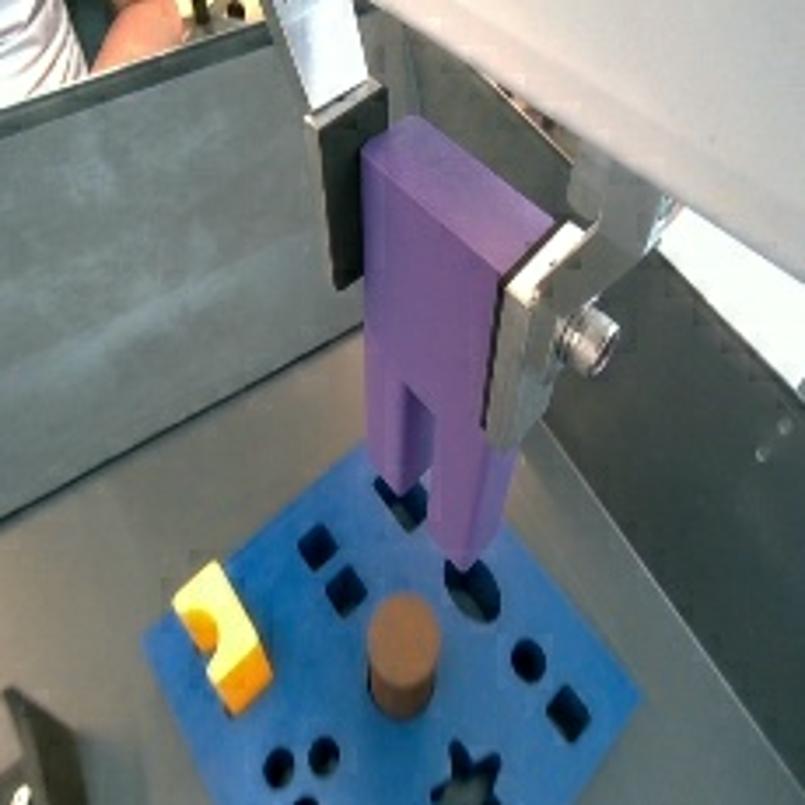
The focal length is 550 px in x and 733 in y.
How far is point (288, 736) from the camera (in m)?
0.327
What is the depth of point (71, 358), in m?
0.445
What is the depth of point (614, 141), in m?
0.073
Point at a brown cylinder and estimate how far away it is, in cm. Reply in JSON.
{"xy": [404, 638], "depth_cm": 30.5}
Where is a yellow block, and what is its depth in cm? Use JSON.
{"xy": [208, 607], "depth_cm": 30.9}
